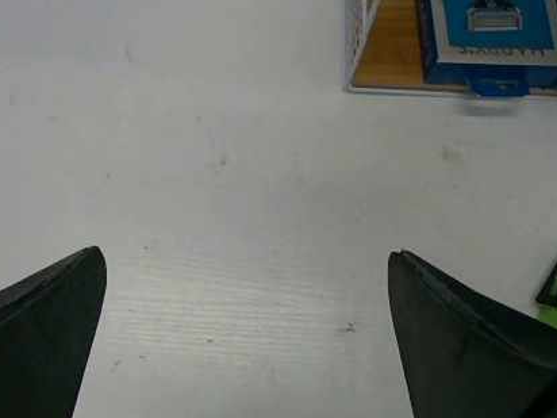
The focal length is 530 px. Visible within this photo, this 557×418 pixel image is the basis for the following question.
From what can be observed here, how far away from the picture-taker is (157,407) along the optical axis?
0.390 metres

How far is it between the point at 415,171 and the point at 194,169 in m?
0.187

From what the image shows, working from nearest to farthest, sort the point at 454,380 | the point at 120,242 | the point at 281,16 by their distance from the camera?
the point at 454,380 < the point at 120,242 < the point at 281,16

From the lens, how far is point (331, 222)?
0.436 m

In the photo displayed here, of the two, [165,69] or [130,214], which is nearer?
[130,214]

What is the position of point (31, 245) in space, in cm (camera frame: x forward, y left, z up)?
(41.8, 19.6, -2.9)

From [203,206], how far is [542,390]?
0.378m

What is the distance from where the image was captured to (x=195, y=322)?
0.408 meters

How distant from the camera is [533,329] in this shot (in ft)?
0.297

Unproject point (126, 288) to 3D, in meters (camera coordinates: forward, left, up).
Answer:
(0.412, 0.119, -0.062)

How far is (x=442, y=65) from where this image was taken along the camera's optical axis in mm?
430

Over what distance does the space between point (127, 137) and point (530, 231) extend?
34.5 cm

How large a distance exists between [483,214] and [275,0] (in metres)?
0.268

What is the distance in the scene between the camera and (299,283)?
1.379 ft

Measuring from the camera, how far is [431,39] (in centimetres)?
44.0

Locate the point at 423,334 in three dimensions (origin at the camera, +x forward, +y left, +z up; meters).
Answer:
(0.118, -0.032, -0.028)

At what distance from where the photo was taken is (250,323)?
0.410 meters

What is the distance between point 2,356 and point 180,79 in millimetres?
401

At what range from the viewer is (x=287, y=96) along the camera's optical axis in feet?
1.526

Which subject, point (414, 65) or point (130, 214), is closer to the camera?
point (130, 214)

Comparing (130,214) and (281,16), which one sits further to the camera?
(281,16)

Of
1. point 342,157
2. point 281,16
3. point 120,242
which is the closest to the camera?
point 120,242

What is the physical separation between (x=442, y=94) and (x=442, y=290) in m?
0.393
